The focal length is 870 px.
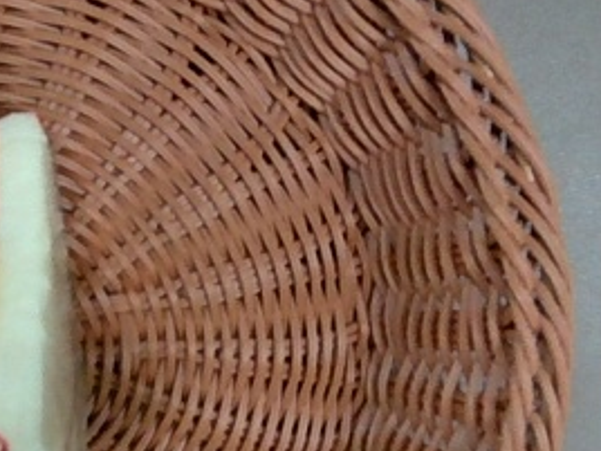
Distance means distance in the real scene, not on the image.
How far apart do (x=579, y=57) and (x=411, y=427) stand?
0.116 metres

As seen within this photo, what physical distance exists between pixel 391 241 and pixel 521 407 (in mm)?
56

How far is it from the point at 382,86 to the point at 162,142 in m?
0.059

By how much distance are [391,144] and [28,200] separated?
92mm

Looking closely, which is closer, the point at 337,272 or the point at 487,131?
the point at 487,131

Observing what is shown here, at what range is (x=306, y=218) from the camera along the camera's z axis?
0.800ft

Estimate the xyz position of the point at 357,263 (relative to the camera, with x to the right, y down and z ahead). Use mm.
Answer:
(16, 11, 250)

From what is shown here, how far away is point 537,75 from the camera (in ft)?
0.863

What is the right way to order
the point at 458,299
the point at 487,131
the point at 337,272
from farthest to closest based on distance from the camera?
1. the point at 337,272
2. the point at 458,299
3. the point at 487,131

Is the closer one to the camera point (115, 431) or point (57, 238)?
point (57, 238)

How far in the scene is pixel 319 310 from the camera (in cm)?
24.7

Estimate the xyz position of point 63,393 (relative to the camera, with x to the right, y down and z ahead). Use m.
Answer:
(-0.054, 0.039, 0.193)

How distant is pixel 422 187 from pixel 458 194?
11mm

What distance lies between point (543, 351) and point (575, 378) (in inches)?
2.84

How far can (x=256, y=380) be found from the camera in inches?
9.67

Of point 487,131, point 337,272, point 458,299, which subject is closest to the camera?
point 487,131

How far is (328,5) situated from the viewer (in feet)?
0.691

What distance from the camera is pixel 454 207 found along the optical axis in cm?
21.9

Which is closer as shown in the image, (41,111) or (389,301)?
(41,111)

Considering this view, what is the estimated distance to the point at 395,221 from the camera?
238 millimetres

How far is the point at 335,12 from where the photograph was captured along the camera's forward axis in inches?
8.20

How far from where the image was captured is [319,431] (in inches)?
9.99

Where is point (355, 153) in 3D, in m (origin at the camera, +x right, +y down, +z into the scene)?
(0.014, -0.019, 0.237)
